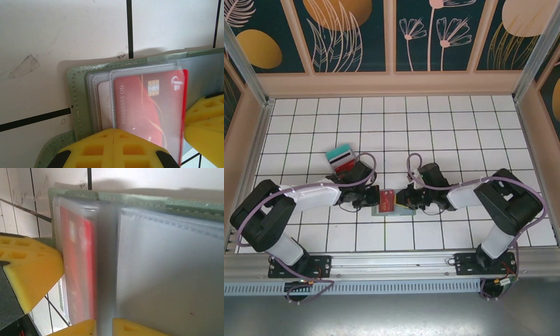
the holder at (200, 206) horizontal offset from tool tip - right 2.8 cm
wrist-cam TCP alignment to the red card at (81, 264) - left 1.1 cm, then up 2.3 cm
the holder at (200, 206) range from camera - 5.8 cm
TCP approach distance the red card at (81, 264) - 2.1 cm
